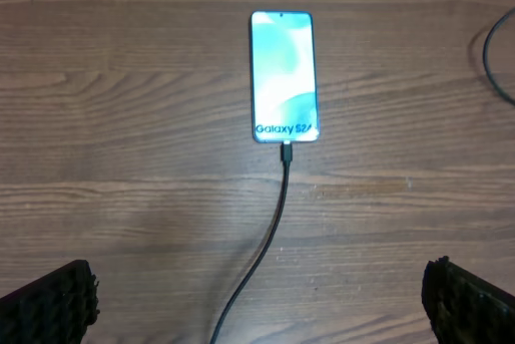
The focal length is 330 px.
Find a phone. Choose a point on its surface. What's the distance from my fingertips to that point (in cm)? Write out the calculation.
Where the fingertips would meet: at (250, 279), depth ≈ 9.5 cm
Phone: at (283, 46), depth ≈ 38.4 cm
Ahead = object depth - fingertip depth = 38.4 - 9.5 = 28.9 cm
Right of the fingertips ≈ 3.6 cm
Down from the fingertips ≈ -17.3 cm
Distance = √(ahead² + right² + down²) = √(28.9² + 3.6² + (-17.3)²) = 33.9 cm
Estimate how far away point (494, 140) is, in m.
0.405
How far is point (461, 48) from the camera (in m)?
0.419
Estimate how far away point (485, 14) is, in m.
0.430
